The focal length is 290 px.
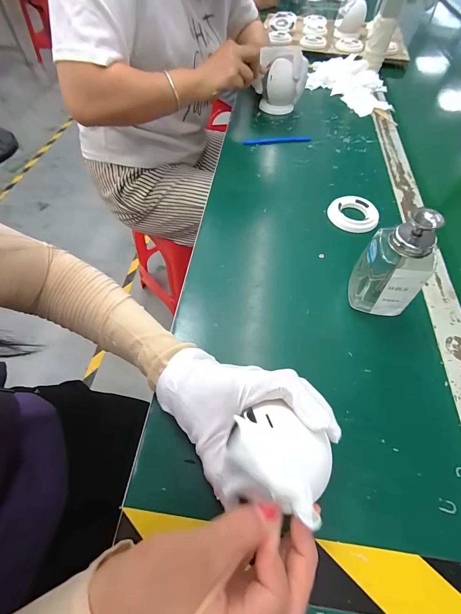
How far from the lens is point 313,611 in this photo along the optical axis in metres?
0.20

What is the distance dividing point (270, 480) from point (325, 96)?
82.1 cm

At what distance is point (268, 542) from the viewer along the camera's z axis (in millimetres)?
162

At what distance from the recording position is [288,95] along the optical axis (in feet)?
1.98

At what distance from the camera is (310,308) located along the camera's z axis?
1.139 feet

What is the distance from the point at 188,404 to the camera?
230 mm

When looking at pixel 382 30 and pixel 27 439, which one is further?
pixel 382 30

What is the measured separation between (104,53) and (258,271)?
1.377 ft

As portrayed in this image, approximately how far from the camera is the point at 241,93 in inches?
24.90

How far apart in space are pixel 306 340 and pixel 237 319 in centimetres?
8.2

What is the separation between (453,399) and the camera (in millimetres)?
290

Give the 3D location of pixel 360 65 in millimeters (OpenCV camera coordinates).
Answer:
(326, -604, 718)

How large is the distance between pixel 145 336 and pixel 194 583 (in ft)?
0.58

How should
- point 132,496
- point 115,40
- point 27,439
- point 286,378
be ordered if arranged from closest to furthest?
point 286,378 < point 132,496 < point 27,439 < point 115,40

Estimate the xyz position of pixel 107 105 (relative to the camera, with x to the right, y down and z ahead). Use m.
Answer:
(-0.207, -0.338, 0.484)

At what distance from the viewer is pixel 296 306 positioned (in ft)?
1.14

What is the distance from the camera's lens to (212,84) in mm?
516

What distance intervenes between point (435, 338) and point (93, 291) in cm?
38.1

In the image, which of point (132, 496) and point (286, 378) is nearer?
point (286, 378)

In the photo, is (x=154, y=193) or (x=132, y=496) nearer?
(x=132, y=496)

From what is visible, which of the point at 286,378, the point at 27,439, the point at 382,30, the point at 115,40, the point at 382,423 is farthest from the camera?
the point at 382,30

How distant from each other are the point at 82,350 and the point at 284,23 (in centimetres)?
136.5

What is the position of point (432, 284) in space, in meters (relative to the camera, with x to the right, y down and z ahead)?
(0.260, -0.029, 0.371)
